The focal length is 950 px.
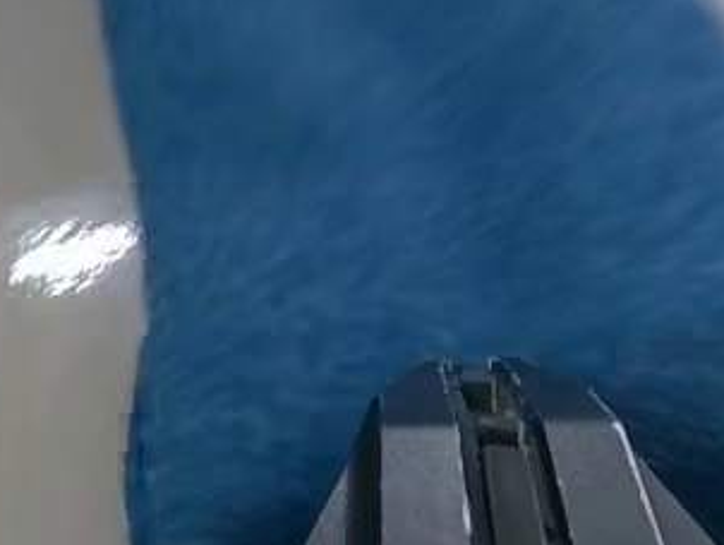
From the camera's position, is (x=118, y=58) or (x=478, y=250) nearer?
(x=478, y=250)

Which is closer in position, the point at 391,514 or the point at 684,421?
the point at 391,514

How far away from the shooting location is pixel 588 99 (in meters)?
0.116

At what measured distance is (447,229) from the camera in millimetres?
110

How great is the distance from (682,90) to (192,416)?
0.069 metres

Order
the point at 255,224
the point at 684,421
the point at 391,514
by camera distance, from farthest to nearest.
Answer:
1. the point at 255,224
2. the point at 684,421
3. the point at 391,514

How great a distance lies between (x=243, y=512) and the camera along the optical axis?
94mm

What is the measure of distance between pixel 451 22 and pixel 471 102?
0.014 metres

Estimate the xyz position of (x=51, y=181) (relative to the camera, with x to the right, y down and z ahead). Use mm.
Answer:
(-44, -13, 134)

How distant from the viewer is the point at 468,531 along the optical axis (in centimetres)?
6.5

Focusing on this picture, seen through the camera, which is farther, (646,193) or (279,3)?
(279,3)

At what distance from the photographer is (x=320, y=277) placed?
0.107 meters

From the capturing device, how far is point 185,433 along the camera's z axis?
3.95 inches

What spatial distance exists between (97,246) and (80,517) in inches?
1.47

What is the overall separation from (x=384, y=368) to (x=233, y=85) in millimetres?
47

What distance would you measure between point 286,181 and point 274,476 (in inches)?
1.50

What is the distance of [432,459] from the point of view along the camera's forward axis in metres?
0.072

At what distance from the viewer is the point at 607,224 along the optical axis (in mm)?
104

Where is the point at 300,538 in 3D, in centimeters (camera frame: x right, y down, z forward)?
(-0.6, 2.6, 9.2)

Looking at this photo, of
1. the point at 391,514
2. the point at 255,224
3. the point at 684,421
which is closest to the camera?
the point at 391,514

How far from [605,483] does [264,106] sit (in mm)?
72

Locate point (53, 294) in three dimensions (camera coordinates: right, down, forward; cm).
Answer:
(-4.0, 0.3, 12.3)

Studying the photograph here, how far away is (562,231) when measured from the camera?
106mm
